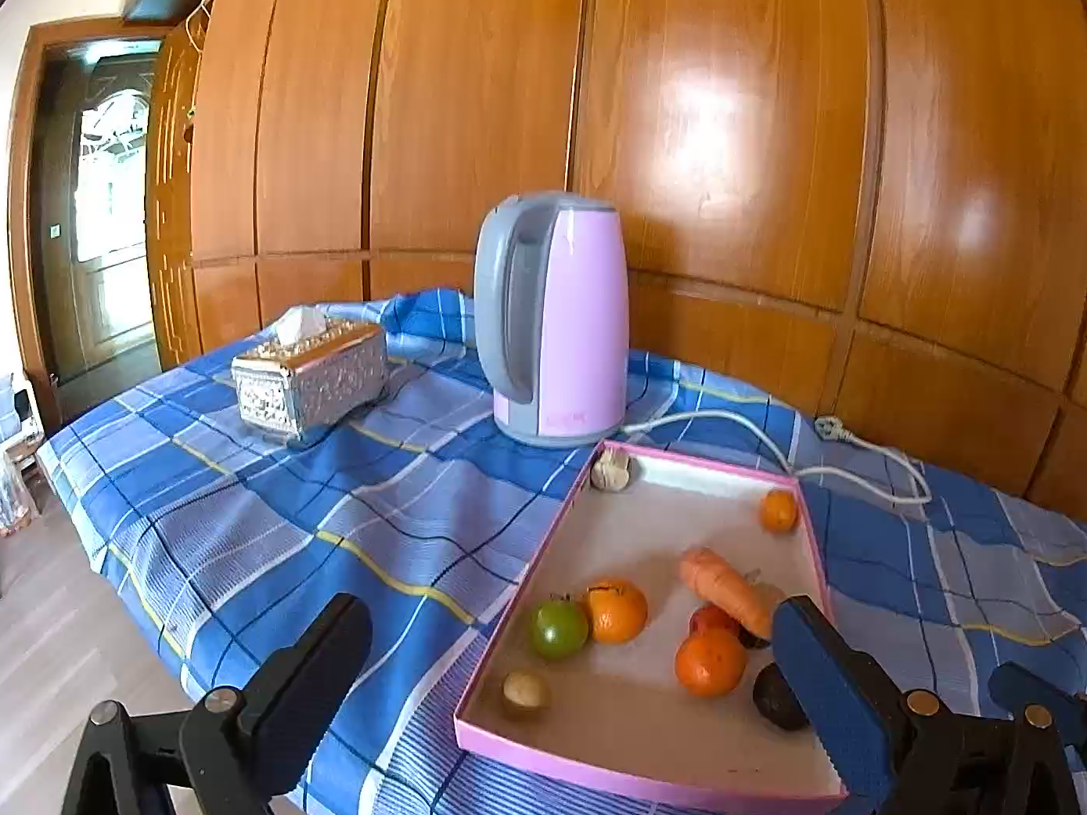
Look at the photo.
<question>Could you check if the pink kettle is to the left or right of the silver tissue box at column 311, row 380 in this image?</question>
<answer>Right.</answer>
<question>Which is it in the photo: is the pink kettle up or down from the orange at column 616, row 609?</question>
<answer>Up.</answer>
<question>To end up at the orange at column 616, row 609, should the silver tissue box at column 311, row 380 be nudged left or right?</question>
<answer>Right.</answer>
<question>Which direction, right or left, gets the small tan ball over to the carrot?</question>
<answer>Right.</answer>
